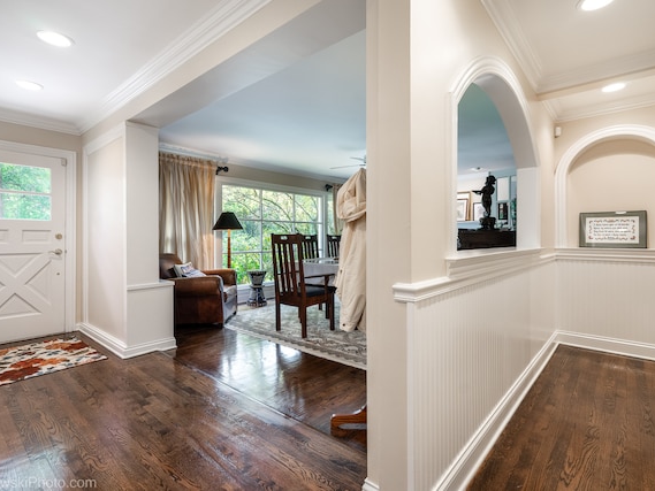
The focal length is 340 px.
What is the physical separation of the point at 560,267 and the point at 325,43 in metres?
3.21

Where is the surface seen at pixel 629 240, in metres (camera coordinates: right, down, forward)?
(2.84, -0.04, 3.29)

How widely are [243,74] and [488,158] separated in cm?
473

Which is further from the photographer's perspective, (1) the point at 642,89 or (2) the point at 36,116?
(2) the point at 36,116

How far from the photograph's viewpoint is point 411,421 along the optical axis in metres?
1.24

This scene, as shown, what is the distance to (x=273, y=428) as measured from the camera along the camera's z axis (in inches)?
76.9

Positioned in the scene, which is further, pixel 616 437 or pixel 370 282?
pixel 616 437

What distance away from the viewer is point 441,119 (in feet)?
4.76

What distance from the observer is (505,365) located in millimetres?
2119

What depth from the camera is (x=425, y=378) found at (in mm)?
1296

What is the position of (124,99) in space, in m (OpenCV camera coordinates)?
(-1.81, -1.31, 3.02)

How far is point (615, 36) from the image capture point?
216 centimetres

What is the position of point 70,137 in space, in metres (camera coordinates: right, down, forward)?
(-2.91, -1.23, 3.82)

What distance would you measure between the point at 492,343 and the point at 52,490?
221cm

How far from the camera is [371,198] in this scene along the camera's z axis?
139 centimetres

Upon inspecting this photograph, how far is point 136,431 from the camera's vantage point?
6.25 feet

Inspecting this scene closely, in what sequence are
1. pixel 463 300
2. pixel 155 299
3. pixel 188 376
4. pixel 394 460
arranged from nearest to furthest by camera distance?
pixel 394 460 → pixel 463 300 → pixel 188 376 → pixel 155 299

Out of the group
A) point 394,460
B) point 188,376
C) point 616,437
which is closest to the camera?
point 394,460

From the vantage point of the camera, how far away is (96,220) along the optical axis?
11.7 ft

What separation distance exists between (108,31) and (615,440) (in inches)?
150

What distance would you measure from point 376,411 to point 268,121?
3.34 m

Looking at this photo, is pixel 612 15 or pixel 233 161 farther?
pixel 233 161

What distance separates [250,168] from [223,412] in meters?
4.54
